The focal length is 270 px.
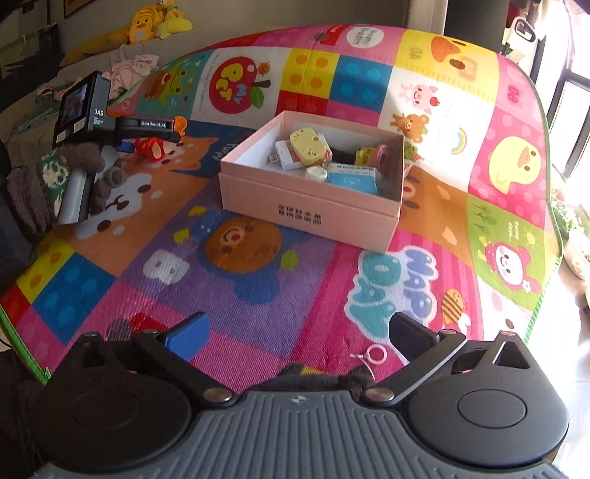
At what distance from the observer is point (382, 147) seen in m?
0.357

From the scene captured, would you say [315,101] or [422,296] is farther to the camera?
[315,101]

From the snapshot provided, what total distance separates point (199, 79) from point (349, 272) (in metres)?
0.540

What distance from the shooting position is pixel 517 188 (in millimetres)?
410

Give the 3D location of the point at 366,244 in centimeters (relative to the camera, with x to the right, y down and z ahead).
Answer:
(7.3, -0.4, 29.0)

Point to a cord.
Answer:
[374,355]

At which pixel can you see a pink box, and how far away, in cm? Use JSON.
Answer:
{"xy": [313, 206], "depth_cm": 27.6}

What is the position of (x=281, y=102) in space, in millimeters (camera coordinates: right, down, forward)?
(-34, -284, 484)

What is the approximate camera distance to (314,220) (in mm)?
289

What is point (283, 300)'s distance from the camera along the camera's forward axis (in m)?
0.248

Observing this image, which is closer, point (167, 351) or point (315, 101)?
point (167, 351)

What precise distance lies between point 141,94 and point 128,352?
2.429 feet

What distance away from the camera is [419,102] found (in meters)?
0.407

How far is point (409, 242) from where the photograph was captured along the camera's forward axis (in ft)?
1.000

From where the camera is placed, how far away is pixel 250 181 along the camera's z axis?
0.283m

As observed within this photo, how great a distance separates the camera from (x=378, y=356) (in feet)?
0.682

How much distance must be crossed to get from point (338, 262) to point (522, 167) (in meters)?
0.442

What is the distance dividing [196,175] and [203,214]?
10.1cm

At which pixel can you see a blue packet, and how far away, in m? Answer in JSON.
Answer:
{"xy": [351, 179], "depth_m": 0.307}

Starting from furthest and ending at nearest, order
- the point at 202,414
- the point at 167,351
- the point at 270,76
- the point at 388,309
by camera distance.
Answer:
the point at 270,76 > the point at 388,309 > the point at 167,351 > the point at 202,414
